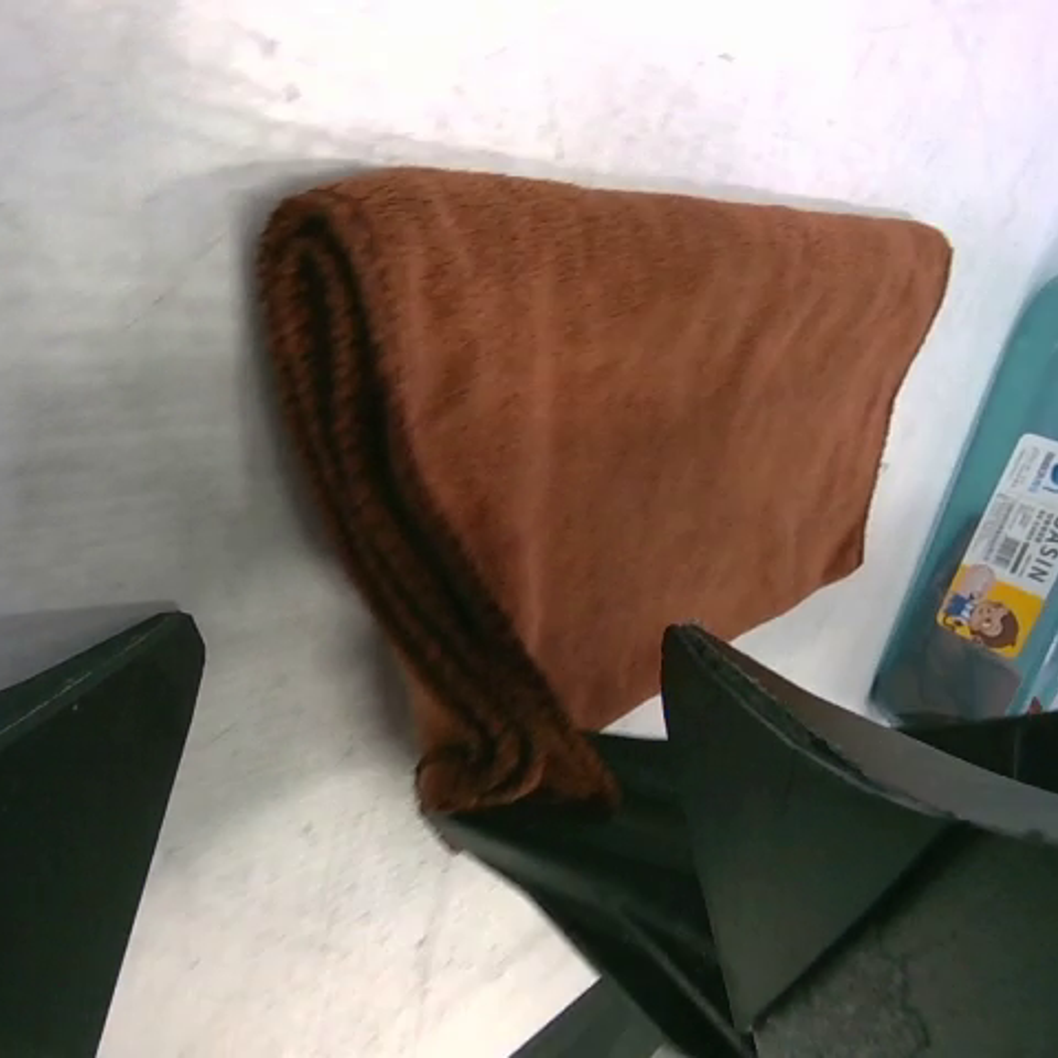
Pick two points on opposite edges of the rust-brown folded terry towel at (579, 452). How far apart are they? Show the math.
Actual span ≈ 12.2 cm
Edge pixels: (542, 791), (609, 191)
Apparent span = √((609 − 542)² + (791 − 191)²) = 604 px
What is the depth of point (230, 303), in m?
0.136
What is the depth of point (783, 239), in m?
0.225
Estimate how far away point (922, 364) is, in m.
0.402
